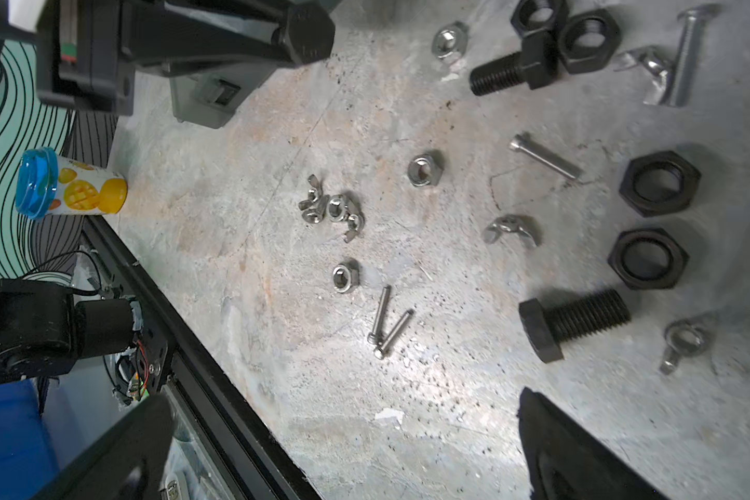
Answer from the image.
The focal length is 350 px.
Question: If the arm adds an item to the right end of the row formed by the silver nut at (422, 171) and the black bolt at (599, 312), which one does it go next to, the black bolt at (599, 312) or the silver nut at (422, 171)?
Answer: the black bolt

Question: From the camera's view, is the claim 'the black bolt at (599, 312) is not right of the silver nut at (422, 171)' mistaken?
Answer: yes

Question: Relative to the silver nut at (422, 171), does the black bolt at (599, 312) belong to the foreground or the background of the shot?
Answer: the foreground

